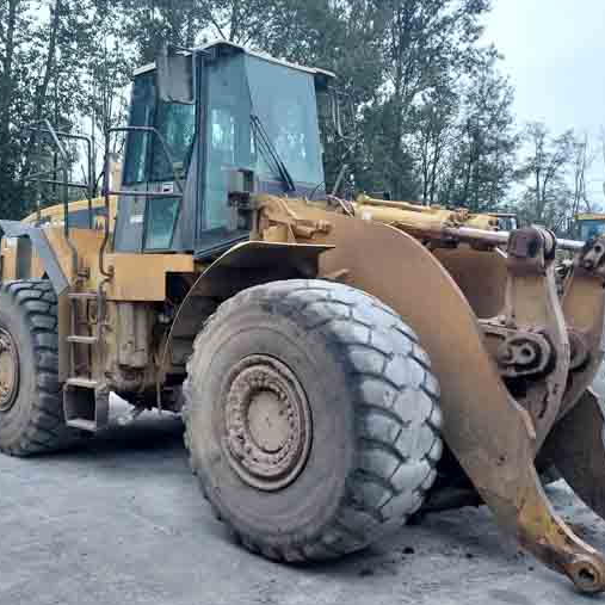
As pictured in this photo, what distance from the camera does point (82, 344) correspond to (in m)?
6.10

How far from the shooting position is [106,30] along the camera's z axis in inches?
1113

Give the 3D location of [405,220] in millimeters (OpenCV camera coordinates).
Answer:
(648, -519, 5251)

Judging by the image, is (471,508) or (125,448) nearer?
(471,508)

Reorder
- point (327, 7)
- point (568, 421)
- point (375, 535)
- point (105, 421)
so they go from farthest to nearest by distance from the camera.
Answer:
point (327, 7) → point (105, 421) → point (568, 421) → point (375, 535)

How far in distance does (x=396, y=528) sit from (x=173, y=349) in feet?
7.75

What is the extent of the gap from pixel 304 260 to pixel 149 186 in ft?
6.30

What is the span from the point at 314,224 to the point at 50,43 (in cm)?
2562

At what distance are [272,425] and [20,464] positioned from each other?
2.84 metres

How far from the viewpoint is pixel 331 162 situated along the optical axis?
6.20 m

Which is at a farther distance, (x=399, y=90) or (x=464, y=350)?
(x=399, y=90)

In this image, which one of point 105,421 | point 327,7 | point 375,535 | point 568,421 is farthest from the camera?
point 327,7

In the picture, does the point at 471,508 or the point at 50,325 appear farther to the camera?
the point at 50,325

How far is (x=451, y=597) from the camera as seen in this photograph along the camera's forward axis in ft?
11.2

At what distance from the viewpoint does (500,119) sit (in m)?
30.9

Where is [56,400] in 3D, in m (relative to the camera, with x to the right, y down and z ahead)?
(-1.81, 0.72, 6.13)

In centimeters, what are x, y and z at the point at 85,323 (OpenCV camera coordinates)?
(-159, 16, 611)

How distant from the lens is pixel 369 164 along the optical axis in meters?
26.7

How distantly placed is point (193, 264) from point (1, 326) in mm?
2002

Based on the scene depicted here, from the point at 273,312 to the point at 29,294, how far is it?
309 centimetres

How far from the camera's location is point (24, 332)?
6233 mm

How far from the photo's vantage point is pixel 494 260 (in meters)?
4.83

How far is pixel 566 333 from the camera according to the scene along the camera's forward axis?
146 inches
